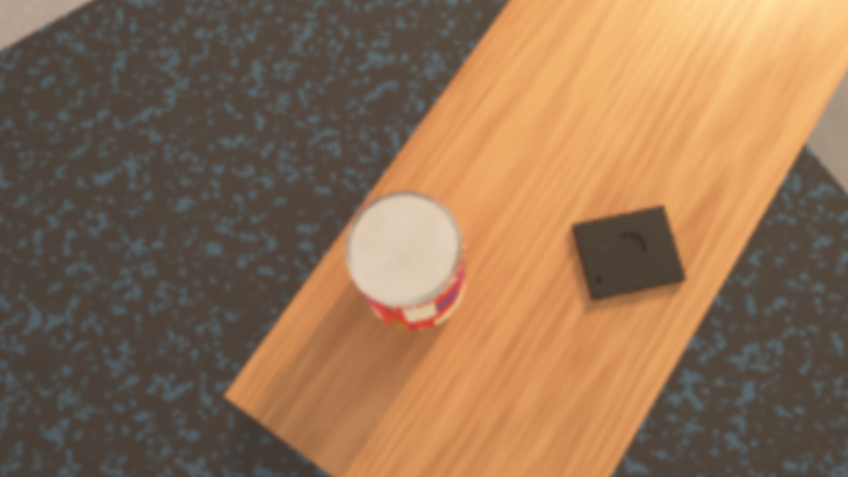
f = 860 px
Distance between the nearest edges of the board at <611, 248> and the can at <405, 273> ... 8.6 cm
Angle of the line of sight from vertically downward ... 14°
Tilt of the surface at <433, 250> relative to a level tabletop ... 0°
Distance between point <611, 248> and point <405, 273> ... 17.9 cm
